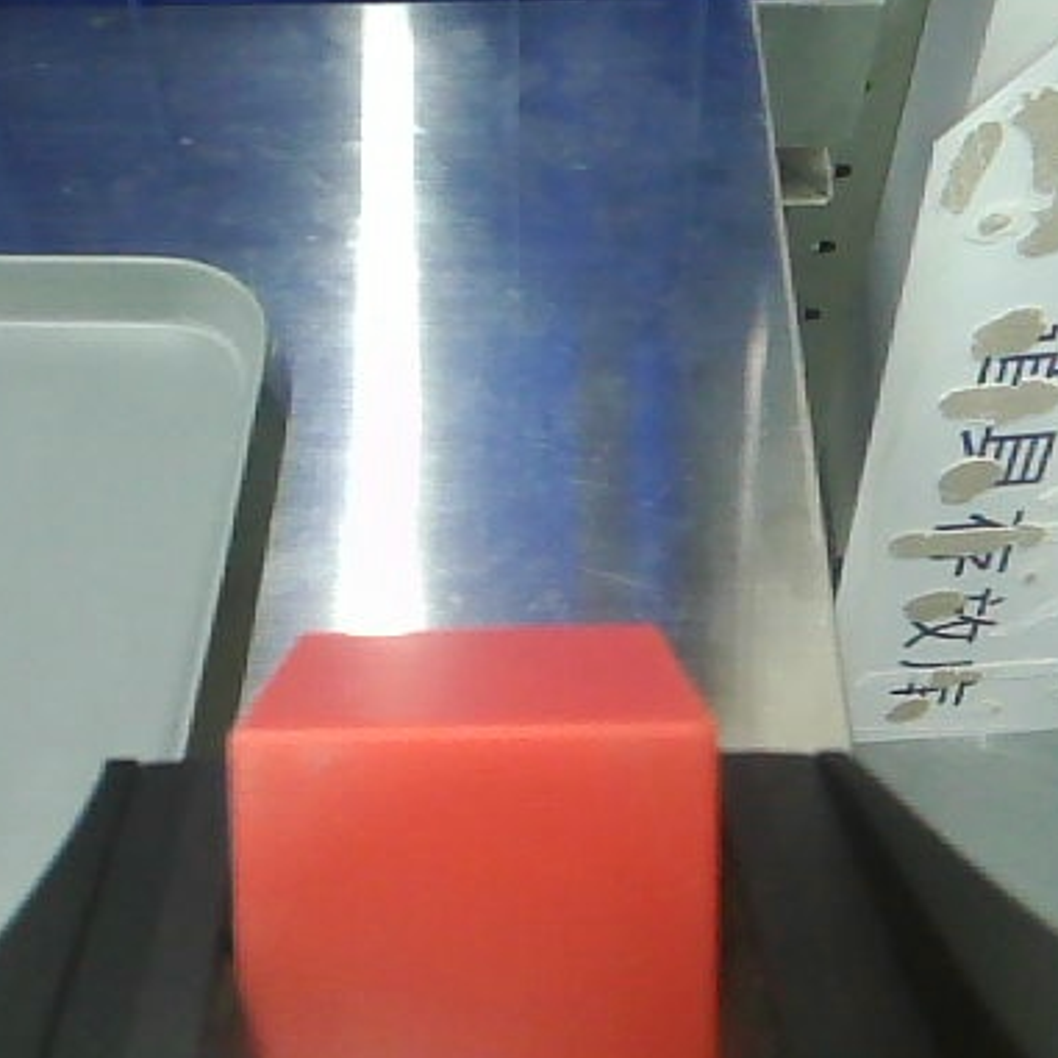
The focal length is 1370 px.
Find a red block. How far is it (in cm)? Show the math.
Location: (479, 859)
Opposite edges: (234, 908), (715, 908)
Span in the image = 715 - 234 = 481 px
True span ≈ 3.2 cm
Depth = focal length * true span / span in the image = 1370 * 3.2 / 481 = 9.1 cm
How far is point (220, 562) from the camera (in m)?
0.305
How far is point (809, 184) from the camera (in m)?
0.551
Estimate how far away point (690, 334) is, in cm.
36.9
